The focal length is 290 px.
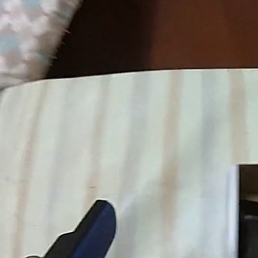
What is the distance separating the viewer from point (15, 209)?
0.954 ft

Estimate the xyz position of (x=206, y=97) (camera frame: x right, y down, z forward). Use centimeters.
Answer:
(7.8, -3.2, 28.9)

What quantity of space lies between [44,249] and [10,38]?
29.3cm

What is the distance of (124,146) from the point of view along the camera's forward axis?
0.290 meters

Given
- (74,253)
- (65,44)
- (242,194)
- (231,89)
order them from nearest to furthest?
(74,253) → (242,194) → (231,89) → (65,44)

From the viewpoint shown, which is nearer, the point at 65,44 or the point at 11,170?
the point at 11,170

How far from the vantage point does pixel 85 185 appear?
282mm

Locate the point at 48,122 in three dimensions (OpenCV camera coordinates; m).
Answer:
(-0.093, -0.006, 0.328)

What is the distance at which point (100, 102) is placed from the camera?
322 mm

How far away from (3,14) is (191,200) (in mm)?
399

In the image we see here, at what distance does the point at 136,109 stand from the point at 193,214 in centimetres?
12.3

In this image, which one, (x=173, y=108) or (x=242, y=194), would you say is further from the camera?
(x=173, y=108)

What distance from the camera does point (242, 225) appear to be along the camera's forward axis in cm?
18.3

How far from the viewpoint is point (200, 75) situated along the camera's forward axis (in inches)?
11.92

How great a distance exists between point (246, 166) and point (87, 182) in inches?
6.20

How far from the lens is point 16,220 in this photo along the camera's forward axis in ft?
0.936

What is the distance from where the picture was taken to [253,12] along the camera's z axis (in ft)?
2.998
